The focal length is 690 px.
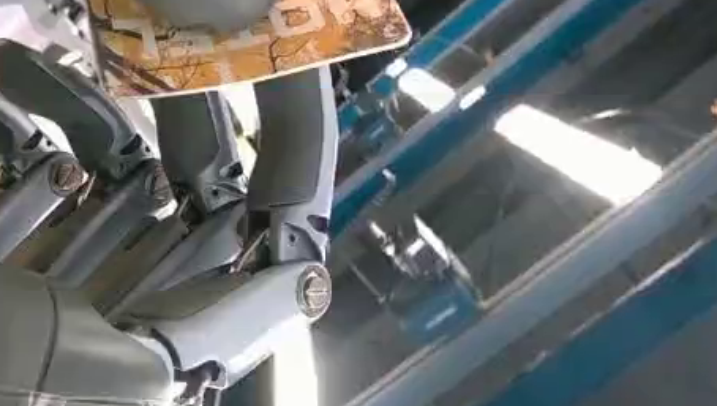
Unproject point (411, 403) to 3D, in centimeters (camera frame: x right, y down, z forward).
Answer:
(18.5, 74.5, 267.5)

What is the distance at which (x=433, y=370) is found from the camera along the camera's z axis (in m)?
2.63

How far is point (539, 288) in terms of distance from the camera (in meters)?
2.57

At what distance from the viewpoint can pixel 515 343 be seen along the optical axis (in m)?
2.61

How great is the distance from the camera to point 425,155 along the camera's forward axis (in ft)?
13.39

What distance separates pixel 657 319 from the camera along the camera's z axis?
2412 millimetres

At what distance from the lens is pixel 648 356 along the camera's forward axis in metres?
2.43

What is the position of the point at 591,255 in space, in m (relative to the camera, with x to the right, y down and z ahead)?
(0.804, 0.176, 2.545)

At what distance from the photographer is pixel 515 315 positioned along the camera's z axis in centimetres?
259.0

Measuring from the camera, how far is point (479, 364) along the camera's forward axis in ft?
8.66

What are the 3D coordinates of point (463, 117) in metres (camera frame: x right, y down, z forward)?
(0.588, -0.497, 4.016)

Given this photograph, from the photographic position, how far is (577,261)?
2.55 meters
